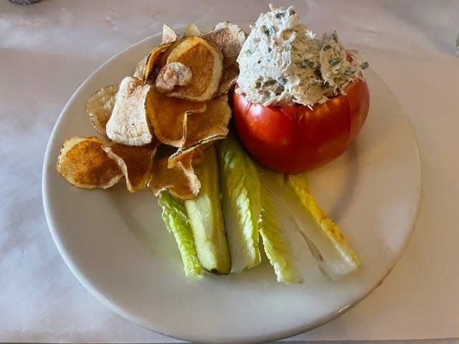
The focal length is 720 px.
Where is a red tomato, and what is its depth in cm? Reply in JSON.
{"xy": [301, 130], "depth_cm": 46.1}
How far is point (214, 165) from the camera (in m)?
0.49
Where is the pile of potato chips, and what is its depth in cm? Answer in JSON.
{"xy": [160, 116], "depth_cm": 48.7}
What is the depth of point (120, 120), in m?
0.49
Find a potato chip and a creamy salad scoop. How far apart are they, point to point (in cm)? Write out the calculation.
Potato chip: at (205, 127), depth ≈ 48.7 cm
Creamy salad scoop: at (292, 61), depth ≈ 44.6 cm
Gap in the image plane ≈ 6.8 cm
Depth gap = 48.7 - 44.6 = 4.1 cm
Straight-line distance = √(gap in the image plane² + depth gap²) = √(6.8² + 4.1²) = 7.9 cm
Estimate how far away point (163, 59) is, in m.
0.51
